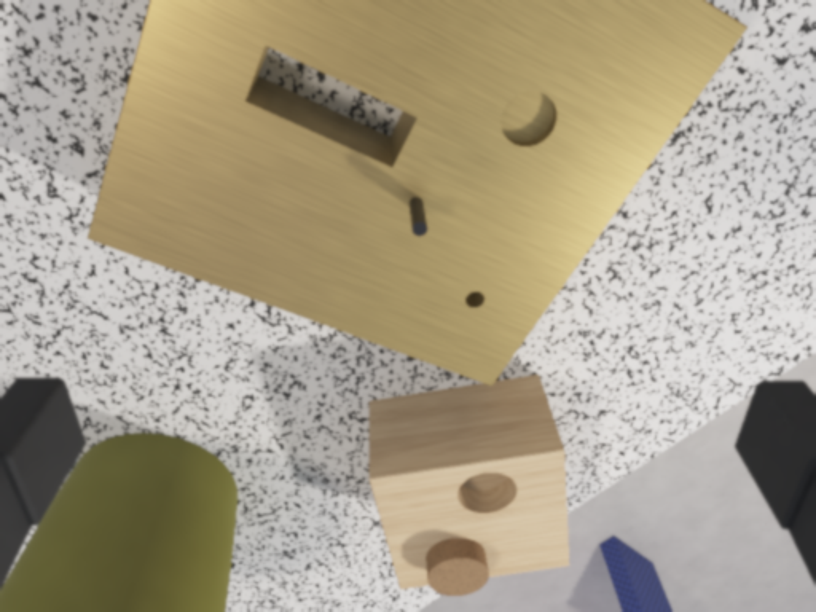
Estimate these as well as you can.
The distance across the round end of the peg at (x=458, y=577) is 28 mm.
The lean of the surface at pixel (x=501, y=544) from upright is 90°.
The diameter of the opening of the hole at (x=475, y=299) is 7 mm.
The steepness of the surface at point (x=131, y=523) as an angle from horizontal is 87°.
